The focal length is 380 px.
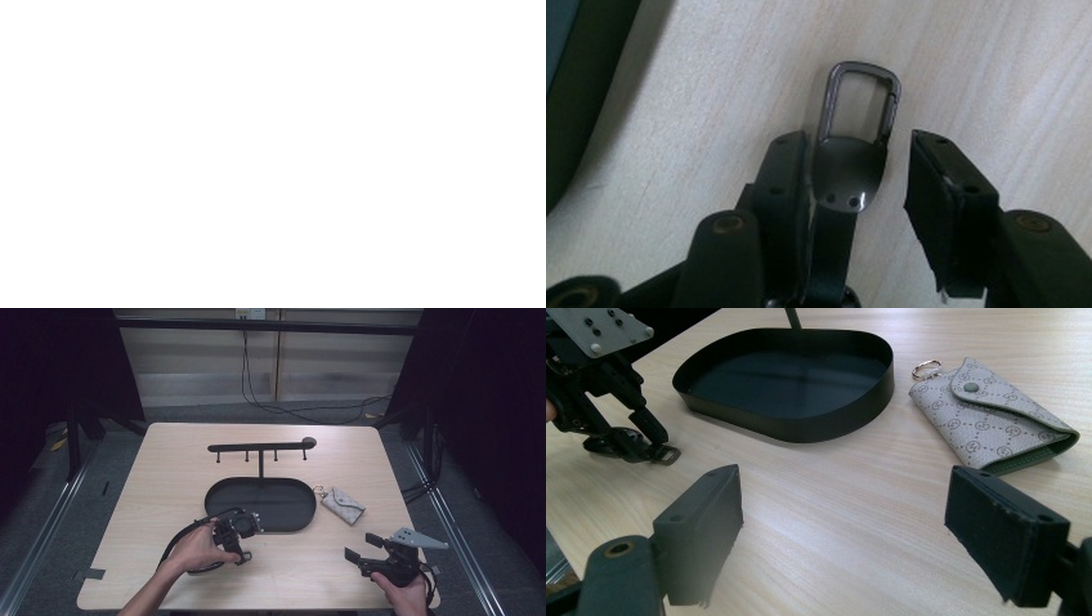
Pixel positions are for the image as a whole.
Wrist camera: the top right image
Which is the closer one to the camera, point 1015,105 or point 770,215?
point 770,215

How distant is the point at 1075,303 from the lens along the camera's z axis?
1.97 inches

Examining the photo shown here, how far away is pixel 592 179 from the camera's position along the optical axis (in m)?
0.11

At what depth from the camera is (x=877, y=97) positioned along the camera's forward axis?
0.11 m

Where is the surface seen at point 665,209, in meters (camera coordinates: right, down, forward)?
(-0.046, 0.016, 0.115)

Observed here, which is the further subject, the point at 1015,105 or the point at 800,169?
the point at 1015,105

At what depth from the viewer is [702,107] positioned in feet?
0.36

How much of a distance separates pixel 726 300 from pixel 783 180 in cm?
3.0

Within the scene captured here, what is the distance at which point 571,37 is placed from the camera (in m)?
0.08

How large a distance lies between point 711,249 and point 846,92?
2.62 inches

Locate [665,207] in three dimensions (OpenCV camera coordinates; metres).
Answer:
(-0.046, 0.016, 0.115)

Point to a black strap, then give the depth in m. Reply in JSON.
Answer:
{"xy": [849, 156], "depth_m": 0.095}

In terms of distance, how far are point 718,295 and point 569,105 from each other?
0.07 metres

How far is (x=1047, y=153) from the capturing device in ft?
0.41

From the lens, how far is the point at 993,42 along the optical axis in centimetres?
11.4

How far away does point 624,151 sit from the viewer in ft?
0.36

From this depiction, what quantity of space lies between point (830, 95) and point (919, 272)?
67 millimetres
